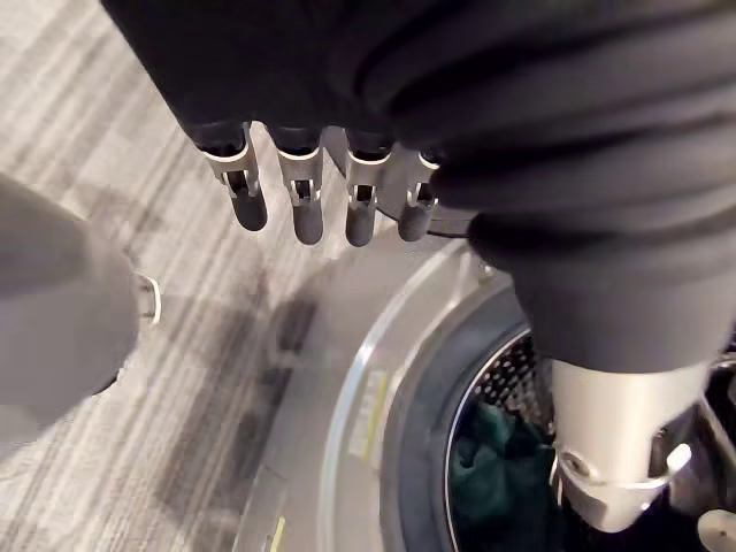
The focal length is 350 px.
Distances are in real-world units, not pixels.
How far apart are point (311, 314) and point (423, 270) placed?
268mm

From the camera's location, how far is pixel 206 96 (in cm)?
7.4

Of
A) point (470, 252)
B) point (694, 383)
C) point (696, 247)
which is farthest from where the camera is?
point (470, 252)

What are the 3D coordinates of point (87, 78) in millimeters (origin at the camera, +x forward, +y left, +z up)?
(456, 378, 271)

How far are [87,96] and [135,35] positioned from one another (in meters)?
0.554

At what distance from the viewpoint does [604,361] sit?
106 millimetres

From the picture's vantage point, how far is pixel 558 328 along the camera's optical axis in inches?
4.11

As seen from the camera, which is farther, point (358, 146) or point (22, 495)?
point (22, 495)

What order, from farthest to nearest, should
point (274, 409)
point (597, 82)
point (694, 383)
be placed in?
point (274, 409) → point (694, 383) → point (597, 82)

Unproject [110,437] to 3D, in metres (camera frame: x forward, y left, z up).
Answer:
(0.419, 0.318, -0.183)

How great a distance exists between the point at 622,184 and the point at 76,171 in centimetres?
57.6

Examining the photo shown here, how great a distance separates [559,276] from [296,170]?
0.346 feet

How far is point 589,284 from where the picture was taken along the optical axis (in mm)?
84

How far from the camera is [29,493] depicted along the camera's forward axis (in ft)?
1.217

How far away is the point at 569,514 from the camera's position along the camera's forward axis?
273 millimetres

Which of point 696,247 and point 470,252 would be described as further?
point 470,252

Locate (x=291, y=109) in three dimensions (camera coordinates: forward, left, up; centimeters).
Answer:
(7.7, 1.9, 3.9)

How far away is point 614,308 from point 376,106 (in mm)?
76

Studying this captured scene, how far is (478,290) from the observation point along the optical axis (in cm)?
32.4

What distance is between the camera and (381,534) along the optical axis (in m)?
0.290

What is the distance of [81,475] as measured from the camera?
39.8cm

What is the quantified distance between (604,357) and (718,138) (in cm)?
7.1

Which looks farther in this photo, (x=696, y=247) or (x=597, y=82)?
(x=696, y=247)
